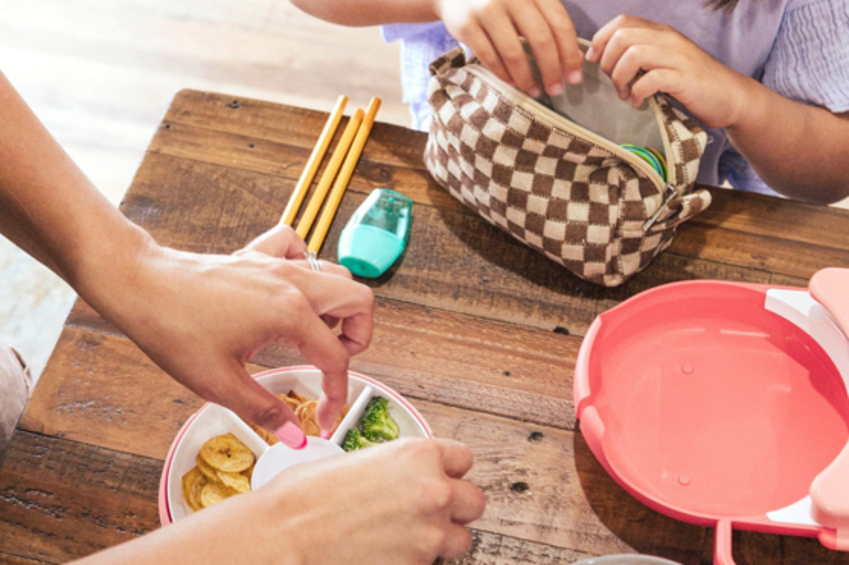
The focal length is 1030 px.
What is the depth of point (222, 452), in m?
0.80
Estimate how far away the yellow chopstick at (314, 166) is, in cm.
100.3
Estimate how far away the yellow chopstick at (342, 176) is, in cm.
99.5
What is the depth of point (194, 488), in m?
0.79
